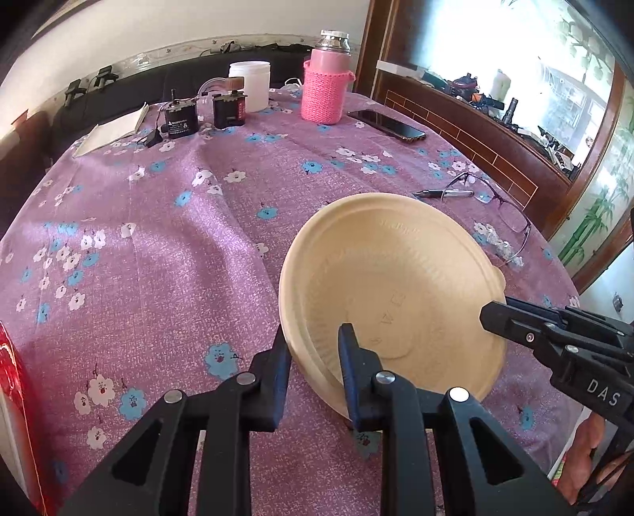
### Estimate the distance from the camera to pixel column 307, row 126.
About 371 millimeters

### From this vantage point, how far off is pixel column 170, row 184?
About 234 millimeters

### The purple flowered tablecloth at pixel column 159, row 238 is how far from the camera?
About 177 millimeters

### Give me the depth of the cream disposable bowl at pixel column 400, row 278.
About 165 millimeters

### Determine whether pixel column 294, row 155 is positioned at a distance of less than 210 millimeters from the camera.
No

### Can you measure pixel column 302, row 313 to the cream disposable bowl at pixel column 400, row 278?
About 86 millimeters

### Pixel column 229, row 177 — depth?
About 251 millimeters

